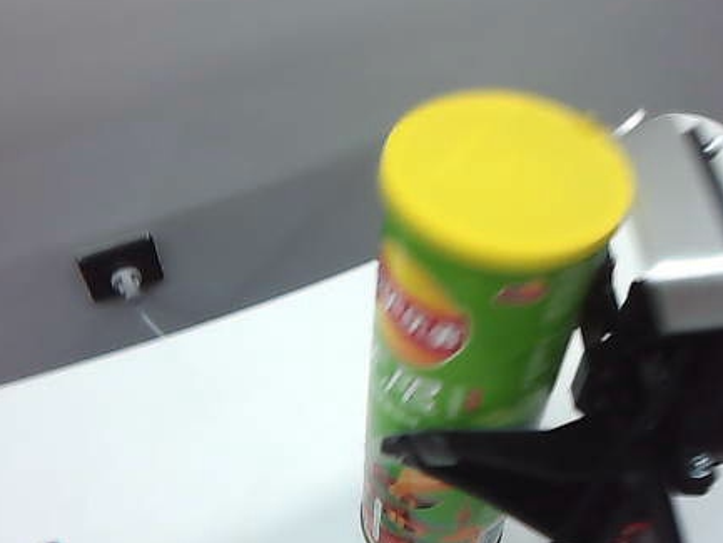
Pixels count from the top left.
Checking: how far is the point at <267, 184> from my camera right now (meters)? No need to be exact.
roughly 0.96 m
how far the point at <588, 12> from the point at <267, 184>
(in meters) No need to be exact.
roughly 0.48 m
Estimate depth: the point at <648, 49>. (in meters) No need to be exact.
roughly 1.11 m
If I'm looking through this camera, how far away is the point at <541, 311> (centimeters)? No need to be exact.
roughly 21 cm
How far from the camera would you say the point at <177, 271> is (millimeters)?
roughly 1010 mm
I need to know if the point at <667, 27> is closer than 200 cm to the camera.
yes
